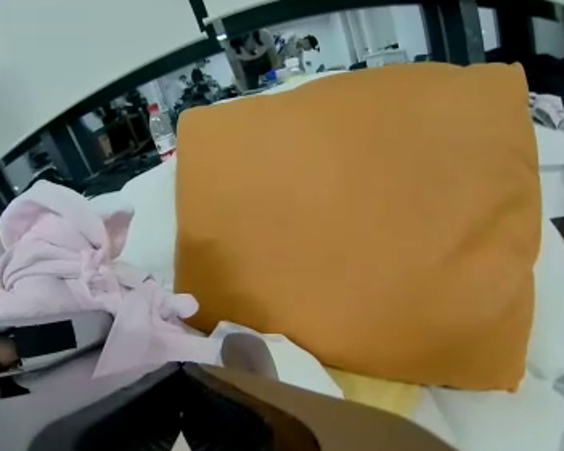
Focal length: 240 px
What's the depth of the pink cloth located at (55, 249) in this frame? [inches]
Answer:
5 inches.
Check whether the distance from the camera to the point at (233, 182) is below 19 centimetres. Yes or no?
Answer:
No.
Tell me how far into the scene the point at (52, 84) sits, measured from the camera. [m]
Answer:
0.55 metres.
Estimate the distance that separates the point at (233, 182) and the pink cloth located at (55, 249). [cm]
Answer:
23 centimetres.
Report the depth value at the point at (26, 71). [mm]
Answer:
496 millimetres.
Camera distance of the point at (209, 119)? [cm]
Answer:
35 centimetres.
